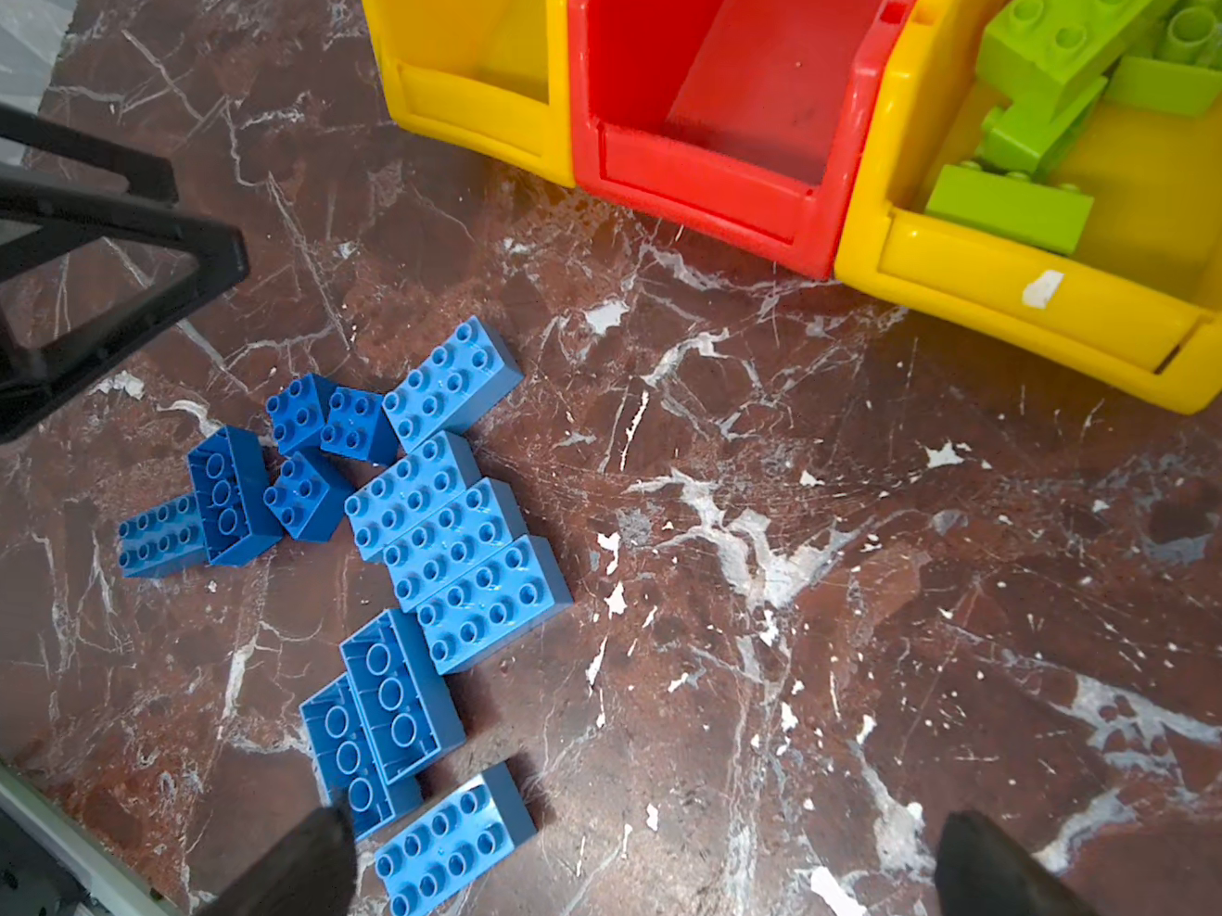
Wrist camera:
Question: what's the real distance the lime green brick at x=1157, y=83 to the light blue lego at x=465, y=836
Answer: 0.366 m.

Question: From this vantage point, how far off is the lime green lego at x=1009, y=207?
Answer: 0.208 m.

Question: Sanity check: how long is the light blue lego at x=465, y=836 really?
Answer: 0.069 m.

